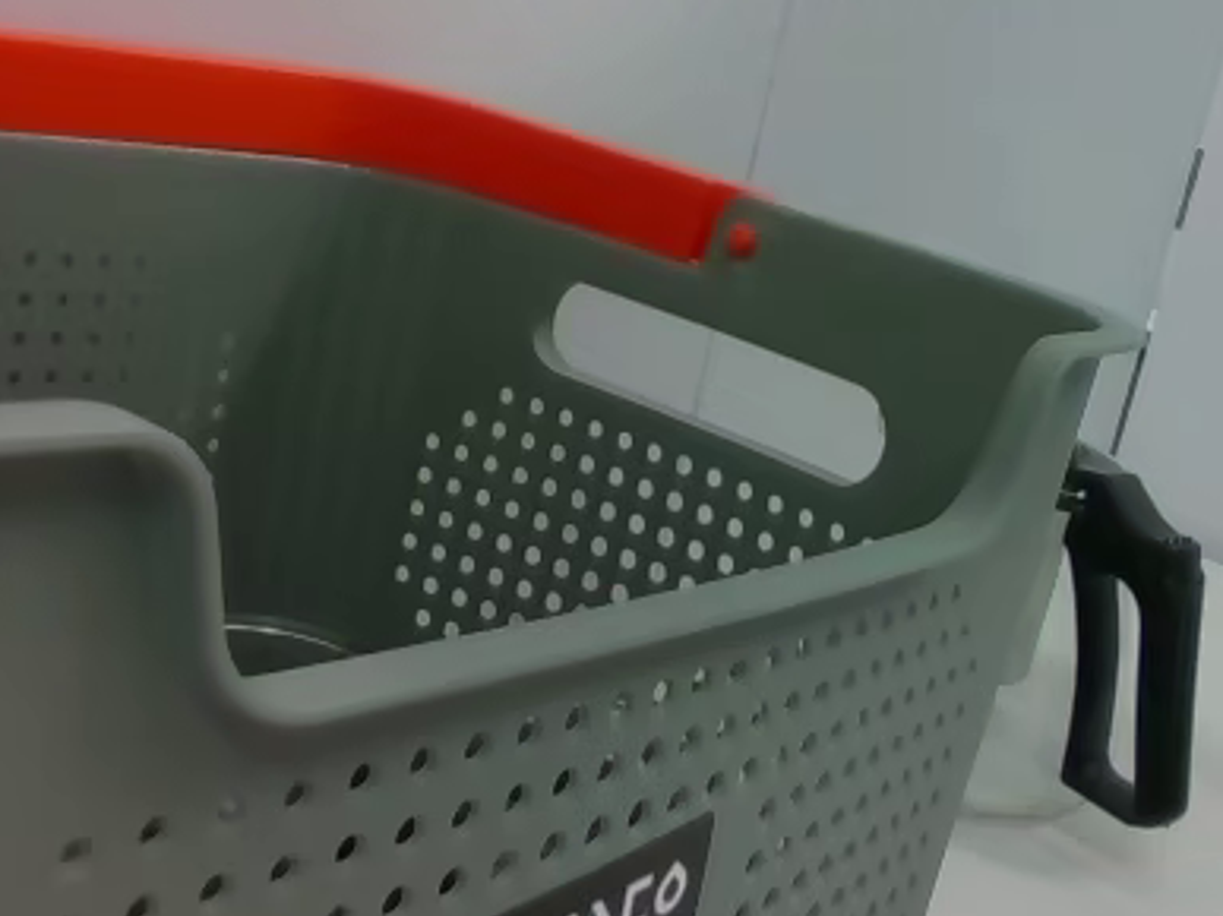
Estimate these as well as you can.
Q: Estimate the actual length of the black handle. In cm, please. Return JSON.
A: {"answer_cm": 10.9}
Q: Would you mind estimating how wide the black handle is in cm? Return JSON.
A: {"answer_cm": 3.9}
